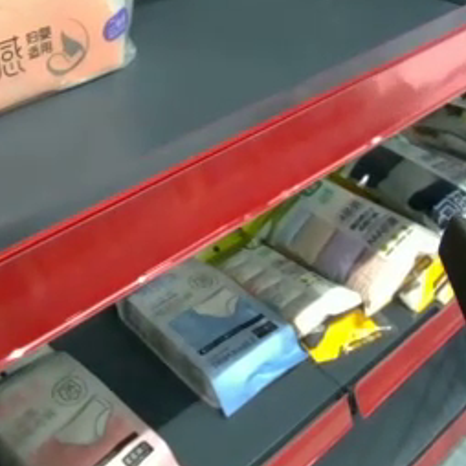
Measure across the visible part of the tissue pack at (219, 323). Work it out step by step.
Actual span: about 12.6 cm
Edges: (174, 371), (247, 294)
Apparent span = sqrt((247 - 174)^2 + (371 - 294)^2) = 106 px
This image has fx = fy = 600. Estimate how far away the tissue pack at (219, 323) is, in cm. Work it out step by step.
Depth = focal length * actual span / apparent span = 600 * 12.6 / 106 = 71.3 cm
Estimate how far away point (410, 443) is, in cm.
104.3
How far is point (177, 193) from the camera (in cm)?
26.7
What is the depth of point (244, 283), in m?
0.75
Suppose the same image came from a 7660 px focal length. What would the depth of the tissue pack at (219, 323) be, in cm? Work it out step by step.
Depth = focal length * actual span / apparent span = 7660 * 12.6 / 106 = 910.5 cm
